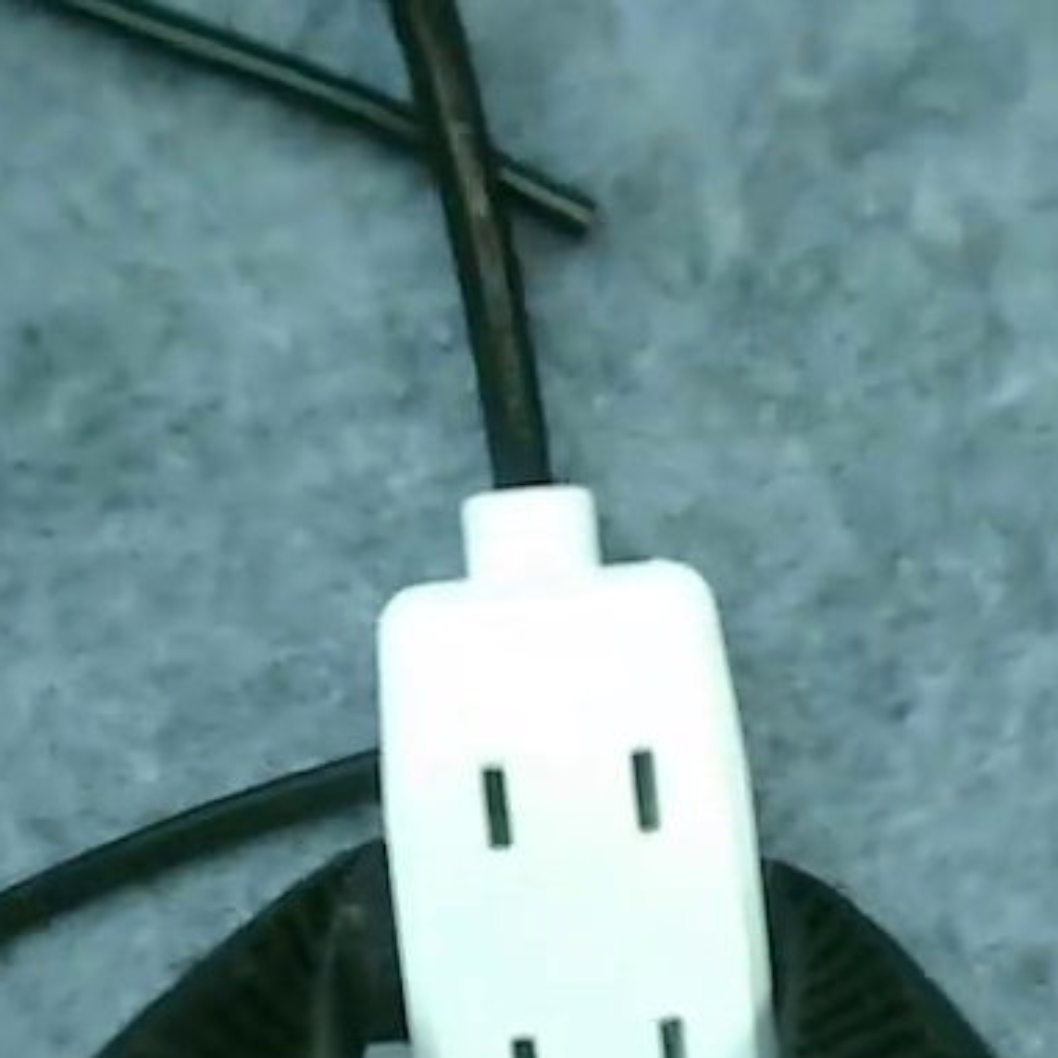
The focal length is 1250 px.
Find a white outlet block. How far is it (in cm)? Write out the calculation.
Position in the image: (562, 723)
Edge pixels: (386, 854), (753, 809)
Span in the image = sqrt((753 - 386)**2 + (854 - 809)**2) = 370 px
Real span ~ 3.3 cm
Distance = focal length * real span / span in the image = 1250 * 3.3 / 370 = 11.1 cm
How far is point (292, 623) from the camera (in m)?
0.148
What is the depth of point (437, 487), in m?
0.140
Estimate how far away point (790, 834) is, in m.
0.147
